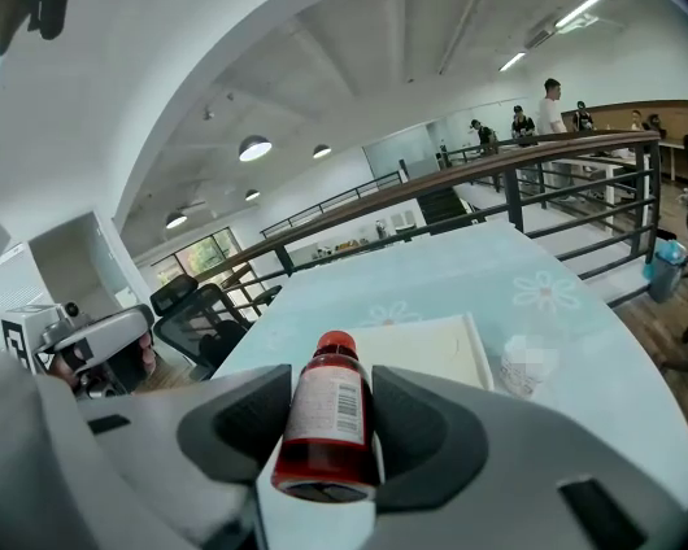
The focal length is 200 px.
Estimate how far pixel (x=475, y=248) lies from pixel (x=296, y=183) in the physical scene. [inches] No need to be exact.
248 in

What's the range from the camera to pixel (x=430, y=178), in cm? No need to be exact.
79 cm

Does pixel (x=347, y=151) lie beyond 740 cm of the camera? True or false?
False

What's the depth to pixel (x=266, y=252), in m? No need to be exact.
1.20 m

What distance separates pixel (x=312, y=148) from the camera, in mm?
5271 mm

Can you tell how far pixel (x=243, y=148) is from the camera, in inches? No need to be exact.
89 in

